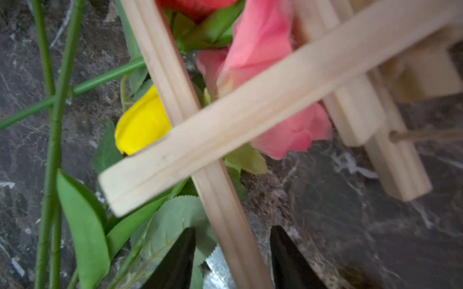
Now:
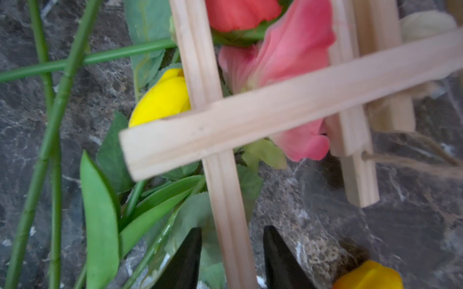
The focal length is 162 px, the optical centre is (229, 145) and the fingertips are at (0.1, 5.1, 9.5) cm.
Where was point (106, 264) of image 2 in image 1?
[97, 265]
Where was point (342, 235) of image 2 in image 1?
[343, 263]
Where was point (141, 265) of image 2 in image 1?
[123, 266]
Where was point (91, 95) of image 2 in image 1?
[91, 103]
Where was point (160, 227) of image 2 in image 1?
[140, 231]
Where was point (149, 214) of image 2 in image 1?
[130, 220]
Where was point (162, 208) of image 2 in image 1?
[142, 213]
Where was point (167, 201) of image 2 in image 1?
[145, 207]
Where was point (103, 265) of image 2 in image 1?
[93, 267]
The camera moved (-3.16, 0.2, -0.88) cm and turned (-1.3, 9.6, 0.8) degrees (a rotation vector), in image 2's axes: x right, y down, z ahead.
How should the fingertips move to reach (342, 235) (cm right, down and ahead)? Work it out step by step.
Match in image 1: (343, 263)
Lens distortion: small
Without the rotation = (343, 263) rotated by (1.3, -9.6, -0.8) degrees = (306, 246)
Disparity in x = 306 − 342 = -36 px
Pixels from centre = 306 − 229 = 77 px
Depth = (focal length × move right − pixels from centre × move ahead) / disparity = (162 × (-3.16) − 77 × (-0.88)) / (-36) = (-511.92 − (-67.76)) / (-36) = -444.16 / (-36) = 12.3 cm
Right of the camera ≈ 8.6 cm
Down from the camera ≈ 6.4 cm
From the fingertips = (right, down, depth) − fingertips = (8.6, 6.4, 12.3) − (0.1, 5.1, 9.5) = (8.5, 1.3, 2.8) cm
Would the fingertips close on that exact spot? no
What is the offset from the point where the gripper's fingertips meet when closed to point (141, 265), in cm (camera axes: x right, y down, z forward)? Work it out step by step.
Match in image 1: (123, 266)
Lens distortion: small
Without the rotation = (123, 266) rotated by (1.3, -9.6, -0.8) degrees = (84, 278)
Disparity in x = 84 − 141 = -57 px
Pixels from centre = 84 − 229 = -145 px
Depth = (focal length × move right − pixels from centre × move ahead) / disparity = (162 × (-3.16) − (-145) × (-0.88)) / (-57) = (-511.92 − 127.6) / (-57) = -639.52 / (-57) = 11.2 cm
Right of the camera ≈ -6.1 cm
Down from the camera ≈ 7.8 cm
From the fingertips = (right, down, depth) − fingertips = (-6.1, 7.8, 11.2) − (0.1, 5.1, 9.5) = (-6.2, 2.7, 1.7) cm
Would the fingertips close on that exact spot? no
